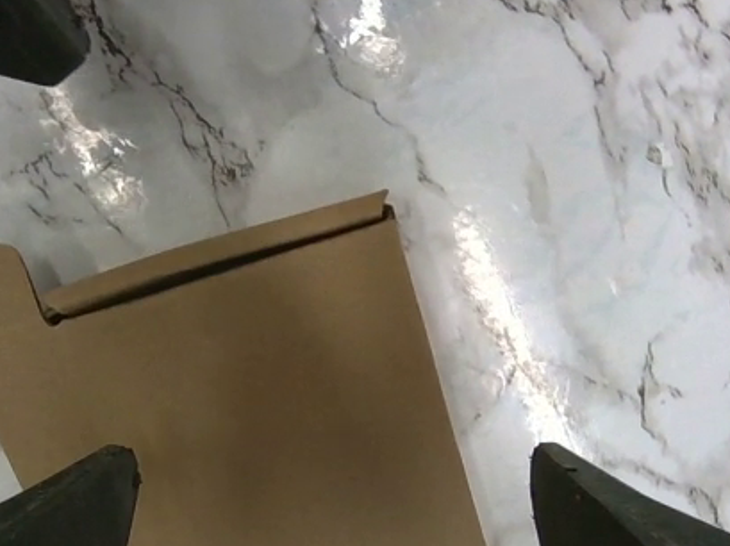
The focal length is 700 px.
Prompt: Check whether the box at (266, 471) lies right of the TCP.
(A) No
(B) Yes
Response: A

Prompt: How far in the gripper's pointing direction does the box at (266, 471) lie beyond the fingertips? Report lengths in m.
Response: 0.010 m

